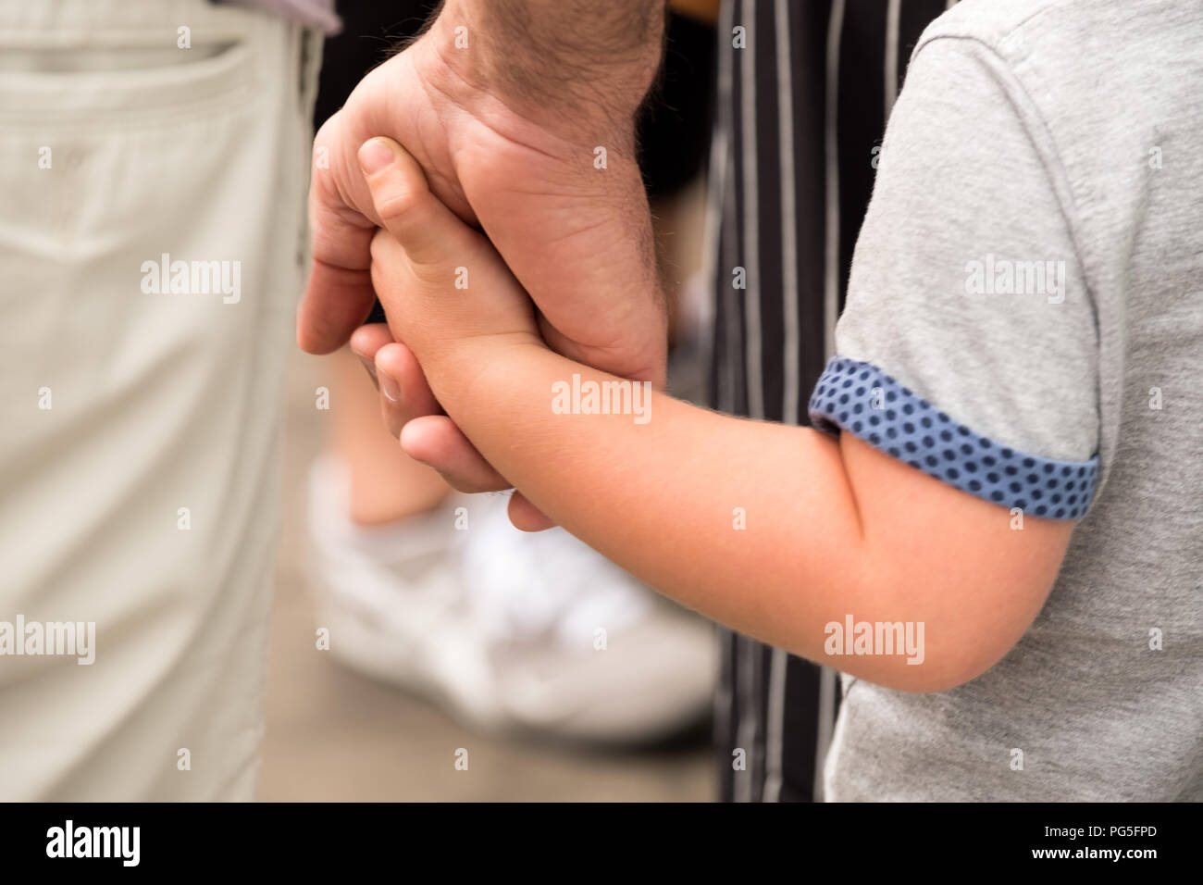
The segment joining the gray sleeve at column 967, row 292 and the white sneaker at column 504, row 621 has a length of 59.0 centimeters.
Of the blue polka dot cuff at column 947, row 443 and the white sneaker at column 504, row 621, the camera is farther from the white sneaker.
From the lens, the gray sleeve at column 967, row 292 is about 44.7 centimeters away.
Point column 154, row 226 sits 55.3 centimeters from the camera.
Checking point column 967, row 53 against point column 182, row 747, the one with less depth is point column 967, row 53.
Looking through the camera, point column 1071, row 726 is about 50.5 centimeters away.
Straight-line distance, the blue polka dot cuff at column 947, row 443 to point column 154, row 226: 25.7 centimeters.
